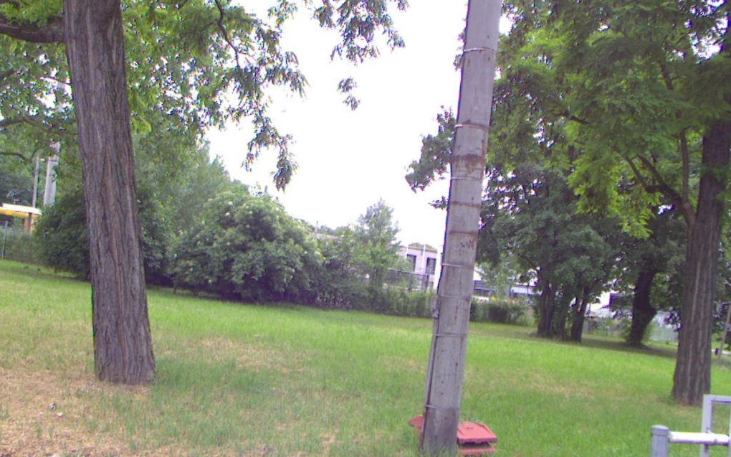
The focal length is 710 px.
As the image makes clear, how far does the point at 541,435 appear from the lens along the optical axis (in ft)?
22.7

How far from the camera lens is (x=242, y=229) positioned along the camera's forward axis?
23866 mm

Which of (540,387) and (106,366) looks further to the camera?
(540,387)

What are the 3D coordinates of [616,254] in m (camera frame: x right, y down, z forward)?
(8.74, 0.92, 25.69)

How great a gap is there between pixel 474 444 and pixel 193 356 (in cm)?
499

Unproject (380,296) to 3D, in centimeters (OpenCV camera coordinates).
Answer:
(64, 284, 3051)

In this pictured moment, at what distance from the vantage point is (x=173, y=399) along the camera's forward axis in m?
6.53

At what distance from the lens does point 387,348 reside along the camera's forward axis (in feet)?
46.8

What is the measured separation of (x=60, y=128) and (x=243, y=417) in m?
19.2

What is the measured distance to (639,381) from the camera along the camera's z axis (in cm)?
1379

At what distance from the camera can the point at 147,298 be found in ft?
22.9

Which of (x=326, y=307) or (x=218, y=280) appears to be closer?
(x=218, y=280)

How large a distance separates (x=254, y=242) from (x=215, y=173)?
3318 cm

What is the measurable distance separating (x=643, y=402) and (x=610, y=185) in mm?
4200

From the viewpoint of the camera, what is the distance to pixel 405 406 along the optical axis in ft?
25.2

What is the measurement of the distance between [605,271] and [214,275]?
1635cm

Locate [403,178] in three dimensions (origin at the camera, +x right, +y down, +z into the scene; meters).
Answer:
(1.53, -1.91, 29.68)

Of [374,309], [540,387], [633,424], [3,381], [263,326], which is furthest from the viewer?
[374,309]

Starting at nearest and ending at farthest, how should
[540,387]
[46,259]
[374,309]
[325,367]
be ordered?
[325,367]
[540,387]
[46,259]
[374,309]

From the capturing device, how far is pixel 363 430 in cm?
622

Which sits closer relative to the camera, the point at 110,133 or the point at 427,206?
the point at 110,133

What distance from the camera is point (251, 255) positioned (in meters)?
23.5

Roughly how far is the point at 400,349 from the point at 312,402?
21.9ft
